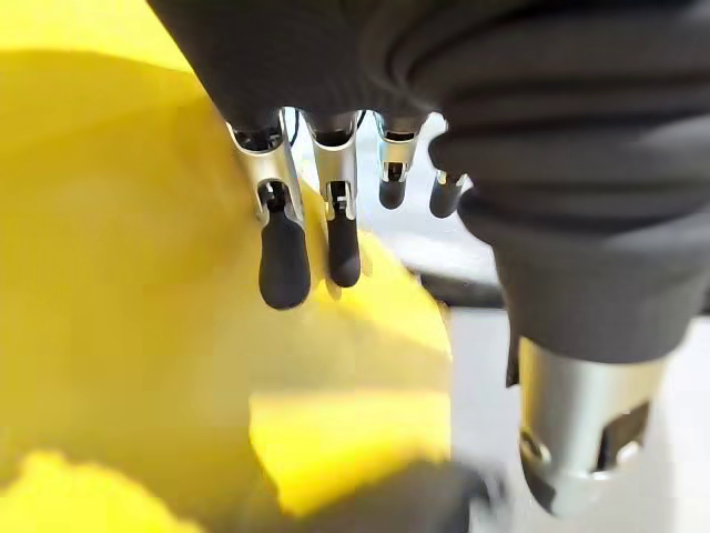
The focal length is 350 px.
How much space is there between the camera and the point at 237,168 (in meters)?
0.14

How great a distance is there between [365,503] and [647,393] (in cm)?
9.9

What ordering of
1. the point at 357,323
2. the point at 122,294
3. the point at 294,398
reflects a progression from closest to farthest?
1. the point at 122,294
2. the point at 294,398
3. the point at 357,323

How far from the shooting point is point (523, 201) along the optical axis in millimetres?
55

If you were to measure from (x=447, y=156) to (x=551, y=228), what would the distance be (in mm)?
21

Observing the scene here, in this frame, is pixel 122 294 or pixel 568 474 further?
pixel 122 294

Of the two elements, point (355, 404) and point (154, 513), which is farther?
point (355, 404)

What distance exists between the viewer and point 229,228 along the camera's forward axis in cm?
13.2

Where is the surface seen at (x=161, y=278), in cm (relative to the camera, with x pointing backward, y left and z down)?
(-11.0, 6.3, -0.3)

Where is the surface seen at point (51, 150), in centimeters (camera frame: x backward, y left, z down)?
(-9.5, 8.5, -3.7)

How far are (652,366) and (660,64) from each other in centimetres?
4.8

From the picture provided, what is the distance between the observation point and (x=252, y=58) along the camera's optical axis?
0.231 ft

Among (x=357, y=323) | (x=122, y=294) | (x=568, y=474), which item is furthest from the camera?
(x=357, y=323)

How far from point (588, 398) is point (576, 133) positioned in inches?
1.90

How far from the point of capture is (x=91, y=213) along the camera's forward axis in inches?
3.90

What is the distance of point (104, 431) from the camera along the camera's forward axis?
0.09 m

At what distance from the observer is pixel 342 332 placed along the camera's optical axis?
16.8cm

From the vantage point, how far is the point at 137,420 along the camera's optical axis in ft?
0.32

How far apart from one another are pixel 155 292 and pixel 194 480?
0.06m

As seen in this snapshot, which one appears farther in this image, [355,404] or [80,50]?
[355,404]

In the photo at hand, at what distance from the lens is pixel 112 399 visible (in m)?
0.09

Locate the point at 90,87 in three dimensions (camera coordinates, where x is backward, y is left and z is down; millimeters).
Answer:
(-104, 82, -60)

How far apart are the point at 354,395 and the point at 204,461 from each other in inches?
2.76
